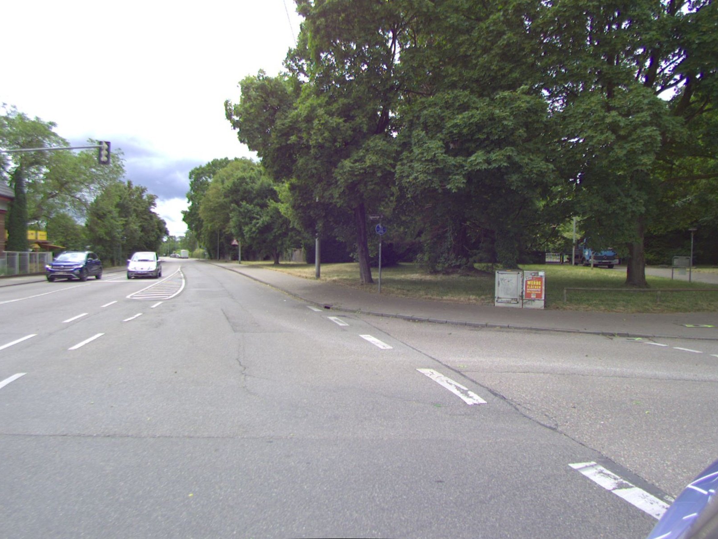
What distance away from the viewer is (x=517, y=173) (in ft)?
38.3

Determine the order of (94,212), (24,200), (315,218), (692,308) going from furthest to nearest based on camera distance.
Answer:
1. (94,212)
2. (24,200)
3. (315,218)
4. (692,308)

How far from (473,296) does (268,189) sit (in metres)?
32.7

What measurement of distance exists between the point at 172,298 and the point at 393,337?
10.0 meters

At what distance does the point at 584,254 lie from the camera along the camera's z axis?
39241mm

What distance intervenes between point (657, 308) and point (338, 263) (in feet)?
99.5

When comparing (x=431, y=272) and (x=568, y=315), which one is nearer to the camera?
(x=568, y=315)

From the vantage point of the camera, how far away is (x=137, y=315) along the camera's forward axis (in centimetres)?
1087

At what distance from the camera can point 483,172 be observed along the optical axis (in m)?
11.7

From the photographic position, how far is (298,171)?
1729 cm

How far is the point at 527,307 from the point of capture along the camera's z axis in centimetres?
1333

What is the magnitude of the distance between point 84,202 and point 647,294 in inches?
1662

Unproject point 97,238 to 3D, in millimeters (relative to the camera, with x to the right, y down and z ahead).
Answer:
(-25647, -2898, 42689)

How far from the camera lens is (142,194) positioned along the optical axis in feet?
202

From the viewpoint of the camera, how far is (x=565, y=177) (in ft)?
43.4

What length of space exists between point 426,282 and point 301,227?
21.0 feet

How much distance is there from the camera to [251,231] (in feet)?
135

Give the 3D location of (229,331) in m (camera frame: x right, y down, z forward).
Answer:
(-2.65, 1.22, 9.05)

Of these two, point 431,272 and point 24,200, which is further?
point 24,200

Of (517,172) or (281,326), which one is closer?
(281,326)

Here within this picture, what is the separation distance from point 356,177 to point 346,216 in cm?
559

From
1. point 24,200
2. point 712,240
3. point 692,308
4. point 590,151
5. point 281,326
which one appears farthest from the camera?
point 712,240

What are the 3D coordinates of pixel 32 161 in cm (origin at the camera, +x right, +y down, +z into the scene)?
(-2519, -801, 3343)
